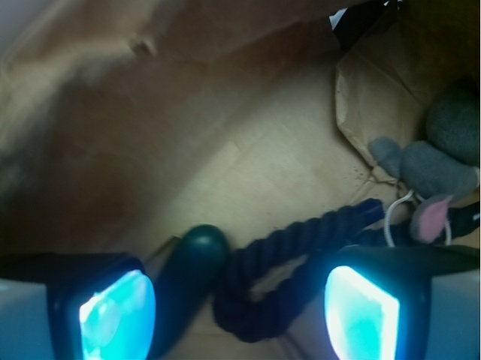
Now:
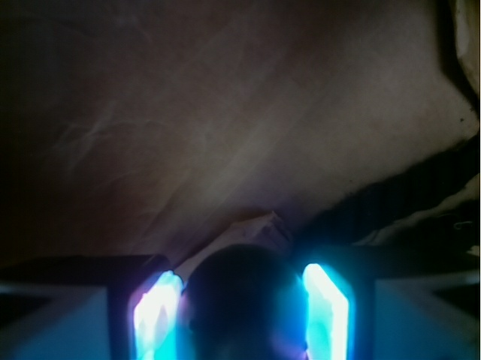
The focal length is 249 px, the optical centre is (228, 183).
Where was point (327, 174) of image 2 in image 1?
[250, 208]
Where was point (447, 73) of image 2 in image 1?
[337, 139]
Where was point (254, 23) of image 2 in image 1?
[200, 99]
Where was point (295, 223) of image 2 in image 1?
[225, 247]
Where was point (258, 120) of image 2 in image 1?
[201, 164]
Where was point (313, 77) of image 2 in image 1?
[240, 138]
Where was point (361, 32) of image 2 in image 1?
[274, 111]
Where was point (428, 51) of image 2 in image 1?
[322, 124]
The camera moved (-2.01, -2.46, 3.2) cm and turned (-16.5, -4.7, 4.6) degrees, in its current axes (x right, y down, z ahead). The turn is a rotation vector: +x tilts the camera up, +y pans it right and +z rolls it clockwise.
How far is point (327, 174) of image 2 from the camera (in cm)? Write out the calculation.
In image 1: (250, 208)
Lens distortion: small
With the camera's turn undone = (250, 208) rotated by (16.5, 4.7, -4.6) degrees = (270, 133)
Disparity in x = 270 − 327 = -57 px
Pixels from centre = 270 − 228 = 42 px
Depth = (focal length × move right − pixels from centre × move ahead) / disparity = (249 × (-2.01) − 42 × 3.2) / (-57) = (-500.49 − 134.4) / (-57) = -634.89 / (-57) = 11.1 cm
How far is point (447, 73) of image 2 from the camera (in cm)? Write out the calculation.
In image 1: (337, 139)
Lens distortion: too large to triangulate
Estimated depth ≈ 9.3 cm
